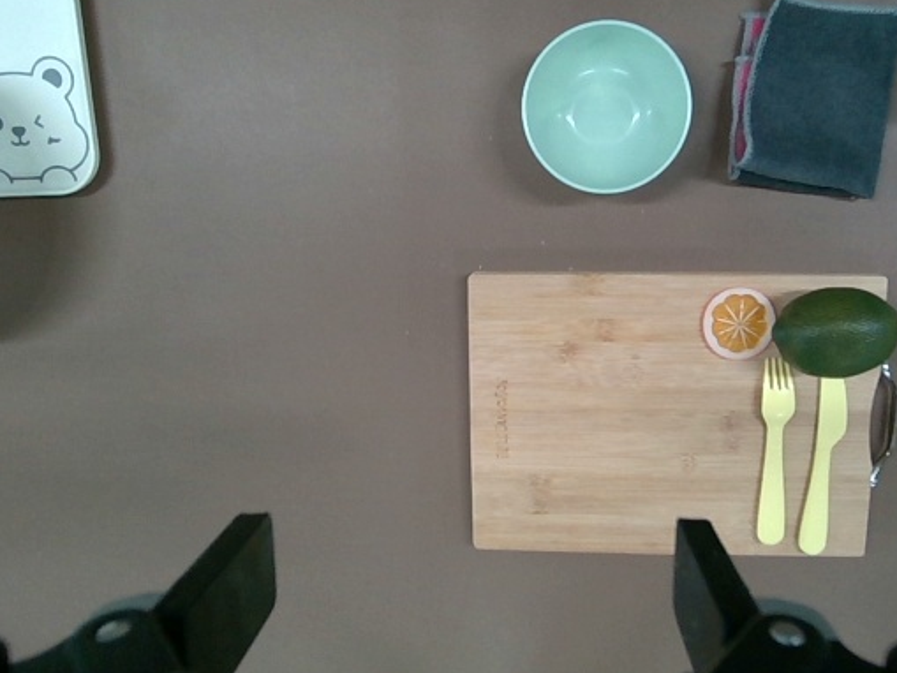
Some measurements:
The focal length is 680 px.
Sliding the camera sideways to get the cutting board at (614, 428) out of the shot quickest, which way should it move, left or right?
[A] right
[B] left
[B] left
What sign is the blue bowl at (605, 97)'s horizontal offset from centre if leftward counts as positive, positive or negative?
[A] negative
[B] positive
[A] negative
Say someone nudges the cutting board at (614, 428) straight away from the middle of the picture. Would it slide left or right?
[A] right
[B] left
[A] right
